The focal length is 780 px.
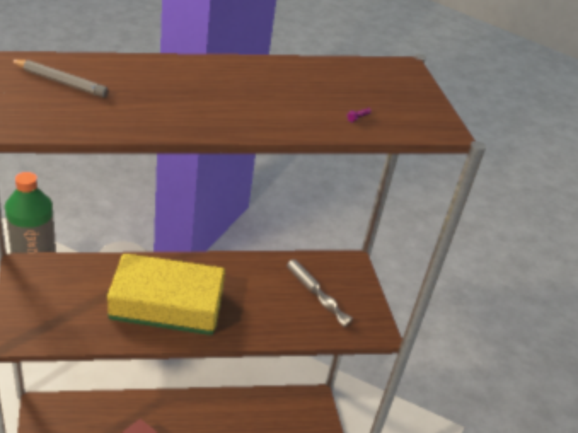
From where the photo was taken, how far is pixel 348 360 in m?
2.129

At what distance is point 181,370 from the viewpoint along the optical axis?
40.02 inches

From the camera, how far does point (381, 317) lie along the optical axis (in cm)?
80.5

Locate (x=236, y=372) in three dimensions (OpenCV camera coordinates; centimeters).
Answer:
(-7.0, 21.0, 102.9)

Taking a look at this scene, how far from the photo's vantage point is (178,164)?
85.18 inches

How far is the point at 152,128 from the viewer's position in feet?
1.979

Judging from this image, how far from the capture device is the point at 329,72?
28.22 inches

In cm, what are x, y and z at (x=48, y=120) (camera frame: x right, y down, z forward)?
(-18.5, -7.5, 59.4)

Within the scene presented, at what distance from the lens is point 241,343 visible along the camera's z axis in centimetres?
74.6

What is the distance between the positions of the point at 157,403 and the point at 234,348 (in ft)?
0.874

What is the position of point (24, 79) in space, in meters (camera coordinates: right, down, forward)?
(-0.219, -0.114, 0.642)

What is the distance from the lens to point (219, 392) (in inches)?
38.74

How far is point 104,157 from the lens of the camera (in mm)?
2779
